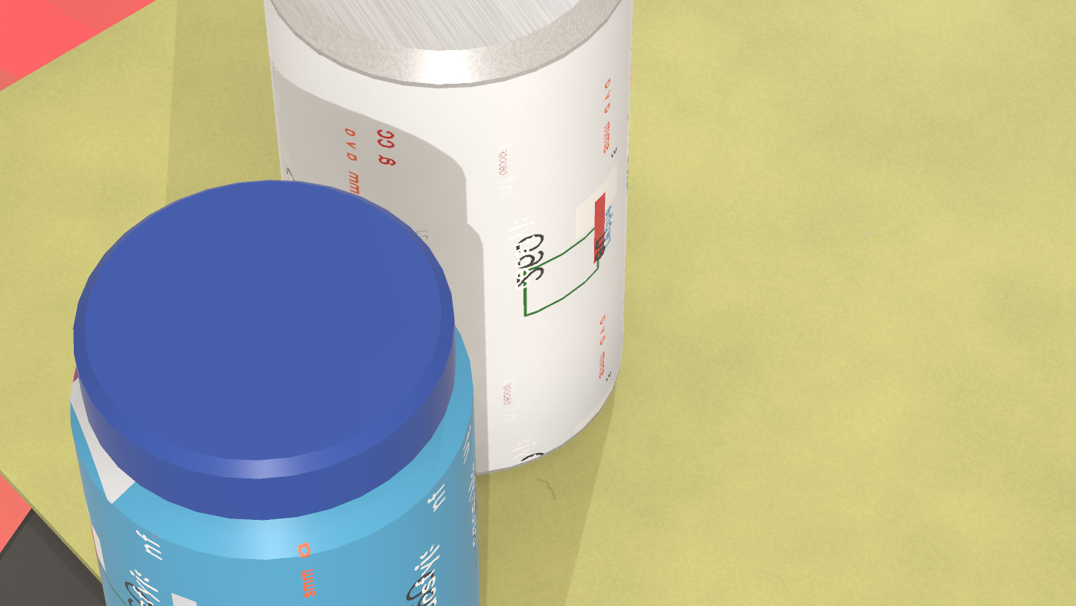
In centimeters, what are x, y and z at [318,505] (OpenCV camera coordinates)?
(-3.4, 3.1, 49.1)

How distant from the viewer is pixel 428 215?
56.6cm

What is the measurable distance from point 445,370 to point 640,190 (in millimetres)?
190

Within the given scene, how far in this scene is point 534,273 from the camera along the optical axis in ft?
1.917

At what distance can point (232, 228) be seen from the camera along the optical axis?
0.512 metres

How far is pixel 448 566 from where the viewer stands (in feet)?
1.726

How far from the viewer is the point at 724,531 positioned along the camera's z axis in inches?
24.58

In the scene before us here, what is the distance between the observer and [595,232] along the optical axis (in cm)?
59.0

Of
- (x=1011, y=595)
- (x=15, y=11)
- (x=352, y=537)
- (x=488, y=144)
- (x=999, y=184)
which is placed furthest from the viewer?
(x=15, y=11)

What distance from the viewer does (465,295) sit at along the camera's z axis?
1.915ft

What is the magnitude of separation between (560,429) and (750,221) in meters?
0.075

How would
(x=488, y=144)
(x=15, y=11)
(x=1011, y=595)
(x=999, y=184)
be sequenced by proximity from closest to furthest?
(x=488, y=144) → (x=1011, y=595) → (x=999, y=184) → (x=15, y=11)

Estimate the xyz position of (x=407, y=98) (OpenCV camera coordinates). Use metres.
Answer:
(-0.022, -0.035, 0.543)

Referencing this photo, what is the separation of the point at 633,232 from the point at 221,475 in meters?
0.205

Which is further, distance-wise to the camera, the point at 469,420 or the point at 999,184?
the point at 999,184

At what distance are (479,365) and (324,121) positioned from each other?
6.6 centimetres

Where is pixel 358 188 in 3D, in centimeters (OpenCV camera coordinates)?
(-3.2, -2.1, 56.6)

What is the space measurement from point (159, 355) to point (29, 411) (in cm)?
15.5

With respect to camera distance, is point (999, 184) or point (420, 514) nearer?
point (420, 514)

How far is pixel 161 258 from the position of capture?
1.666 ft

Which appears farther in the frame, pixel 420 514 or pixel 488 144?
pixel 488 144

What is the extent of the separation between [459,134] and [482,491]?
0.345ft

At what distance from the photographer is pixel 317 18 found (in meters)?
0.545
